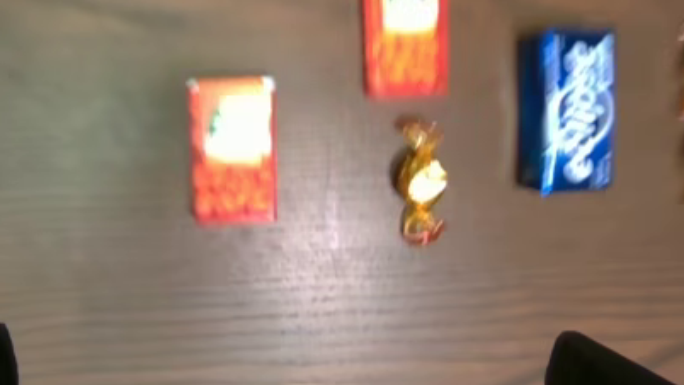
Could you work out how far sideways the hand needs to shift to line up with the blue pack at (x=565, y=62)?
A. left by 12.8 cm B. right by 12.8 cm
B. right by 12.8 cm
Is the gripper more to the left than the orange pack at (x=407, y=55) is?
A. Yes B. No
A. Yes
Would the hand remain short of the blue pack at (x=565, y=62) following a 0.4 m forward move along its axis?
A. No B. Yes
A. No
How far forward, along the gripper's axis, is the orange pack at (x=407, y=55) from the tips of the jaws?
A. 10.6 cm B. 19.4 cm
B. 19.4 cm
